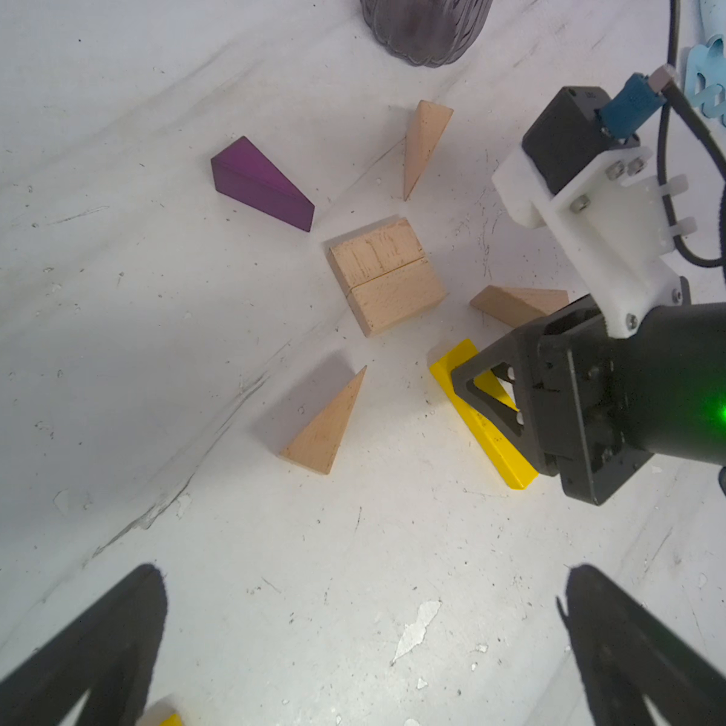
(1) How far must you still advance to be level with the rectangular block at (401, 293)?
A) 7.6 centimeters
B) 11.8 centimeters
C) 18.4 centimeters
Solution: C
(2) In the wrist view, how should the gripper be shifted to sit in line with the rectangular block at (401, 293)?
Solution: Right: 1.9 centimeters; up: 0.6 centimeters
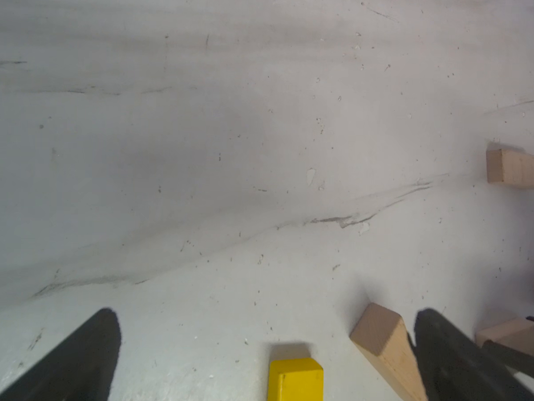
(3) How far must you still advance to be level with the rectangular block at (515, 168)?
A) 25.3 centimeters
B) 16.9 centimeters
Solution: B
